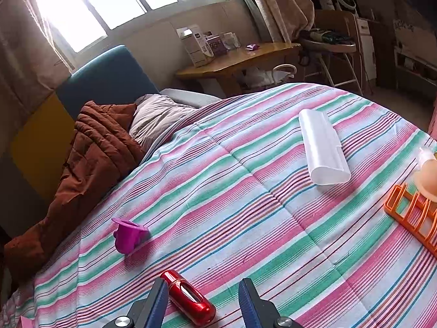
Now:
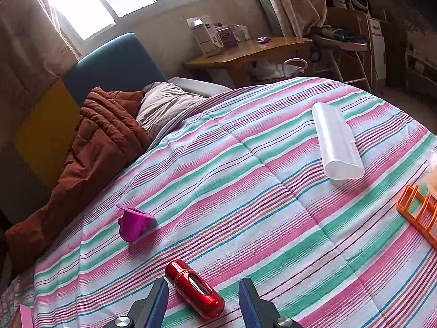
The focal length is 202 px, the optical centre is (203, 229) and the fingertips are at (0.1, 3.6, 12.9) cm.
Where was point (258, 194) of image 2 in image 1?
[246, 203]
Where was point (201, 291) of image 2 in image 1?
[193, 299]
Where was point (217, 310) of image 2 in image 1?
[208, 317]
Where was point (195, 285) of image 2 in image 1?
[187, 293]
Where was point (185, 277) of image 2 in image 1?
[177, 286]
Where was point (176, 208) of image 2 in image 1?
[169, 220]
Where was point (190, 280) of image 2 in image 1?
[182, 289]
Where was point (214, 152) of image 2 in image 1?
[204, 164]
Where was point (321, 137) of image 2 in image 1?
[306, 144]
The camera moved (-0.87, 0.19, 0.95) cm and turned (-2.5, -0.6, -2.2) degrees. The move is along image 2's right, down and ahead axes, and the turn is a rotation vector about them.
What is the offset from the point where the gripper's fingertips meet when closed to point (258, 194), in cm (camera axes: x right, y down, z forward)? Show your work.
In image 1: (246, 203)
Lens distortion: small
With the camera's turn undone = (246, 203) rotated by (2.5, 0.6, 2.2) degrees = (250, 196)
Parallax in x = 250 - 258 = -8 px, too small to triangulate
Depth by eye ≈ 23.0 cm
Right of the camera ≈ 6.5 cm
Down from the camera ≈ -4.1 cm
Offset = (right, down, depth) - fingertips = (6.5, -4.1, 23.0) - (0.1, 3.6, 12.9) = (6.4, -7.7, 10.1) cm
Between the fingers? no
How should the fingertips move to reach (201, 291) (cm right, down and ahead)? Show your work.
In image 1: (193, 299)
Lens distortion: small
With the camera's turn undone = (193, 299) rotated by (2.5, 0.6, 2.2) degrees = (193, 289)
Parallax in x = 193 - 201 = -8 px, too small to triangulate
Depth by eye ≈ 17.3 cm
Right of the camera ≈ -0.1 cm
Down from the camera ≈ 5.5 cm
Offset = (right, down, depth) - fingertips = (-0.1, 5.5, 17.3) - (0.1, 3.6, 12.9) = (-0.2, 1.9, 4.4) cm
Between the fingers? no
